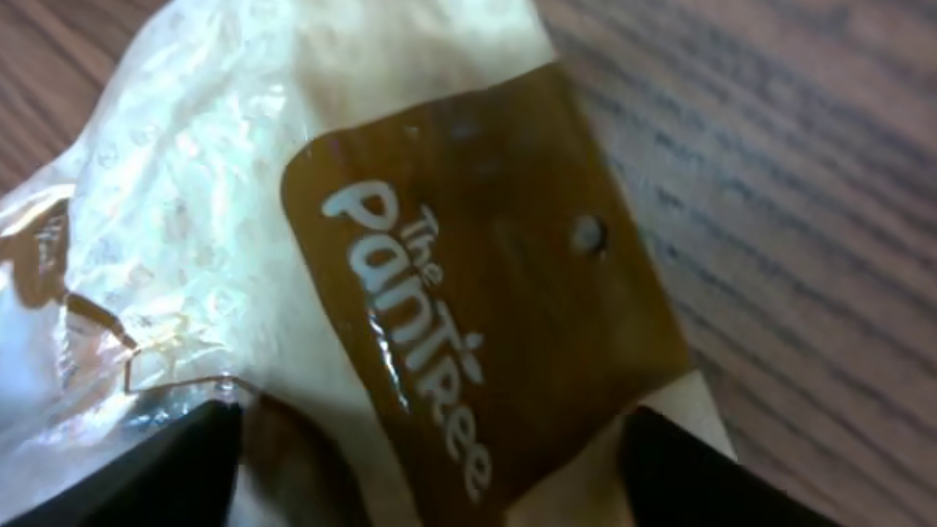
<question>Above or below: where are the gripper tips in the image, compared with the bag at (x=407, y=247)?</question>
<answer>The gripper tips appear below the bag at (x=407, y=247) in the image.</answer>
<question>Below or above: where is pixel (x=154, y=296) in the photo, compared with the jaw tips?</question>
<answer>In the photo, pixel (x=154, y=296) is above the jaw tips.</answer>
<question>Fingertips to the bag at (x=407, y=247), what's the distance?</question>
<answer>I'd put it at 4 centimetres.</answer>
